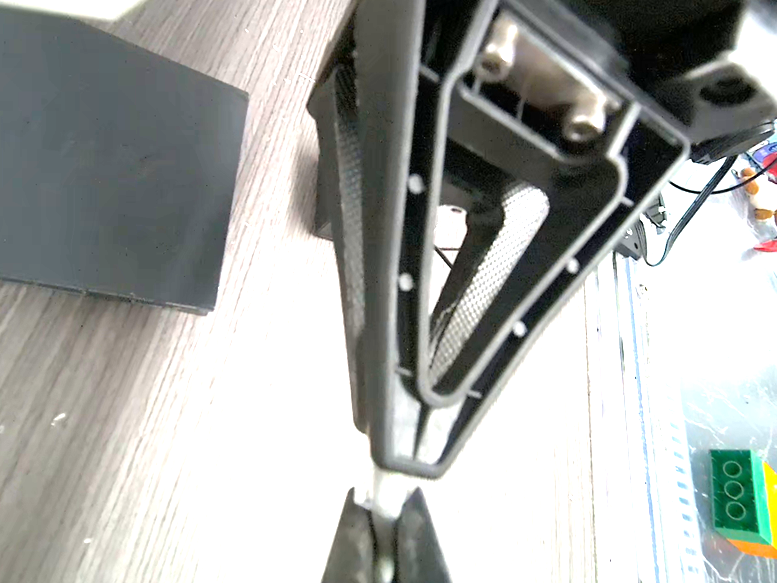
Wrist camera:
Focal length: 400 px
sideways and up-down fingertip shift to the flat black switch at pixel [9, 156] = left: 12.4 cm and up: 6.3 cm
